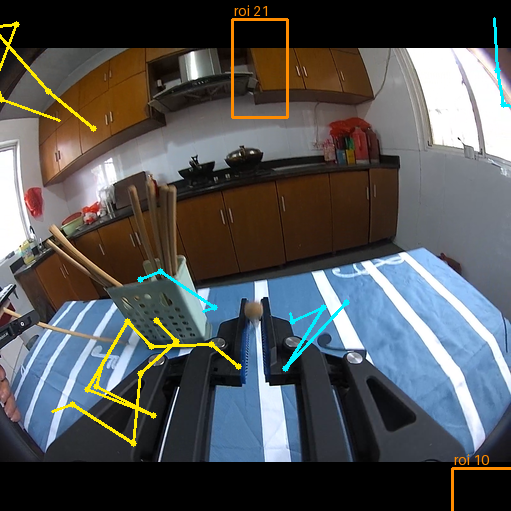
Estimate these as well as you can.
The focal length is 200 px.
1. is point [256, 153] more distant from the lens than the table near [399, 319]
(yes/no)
Yes
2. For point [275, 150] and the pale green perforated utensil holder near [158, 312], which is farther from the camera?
point [275, 150]
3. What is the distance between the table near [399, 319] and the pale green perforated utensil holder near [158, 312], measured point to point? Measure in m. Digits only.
0.40
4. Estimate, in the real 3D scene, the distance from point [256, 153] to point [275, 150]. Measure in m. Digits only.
0.44
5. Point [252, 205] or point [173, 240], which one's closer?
point [173, 240]
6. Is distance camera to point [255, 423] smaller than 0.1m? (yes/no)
No
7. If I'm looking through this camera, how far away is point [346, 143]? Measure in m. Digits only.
1.60
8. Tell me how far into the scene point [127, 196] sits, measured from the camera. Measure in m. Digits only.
1.68
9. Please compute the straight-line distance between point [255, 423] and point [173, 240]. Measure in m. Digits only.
0.24
